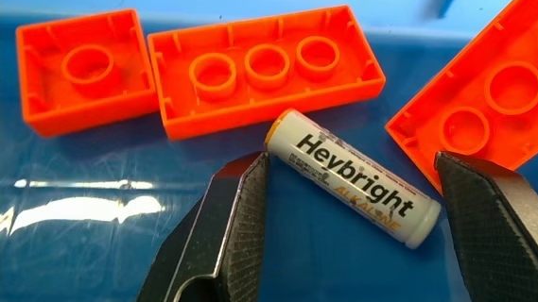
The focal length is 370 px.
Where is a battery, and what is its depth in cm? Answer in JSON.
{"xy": [407, 213], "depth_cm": 9.7}
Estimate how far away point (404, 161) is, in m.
0.116
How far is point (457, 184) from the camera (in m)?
0.089
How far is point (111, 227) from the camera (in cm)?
9.4
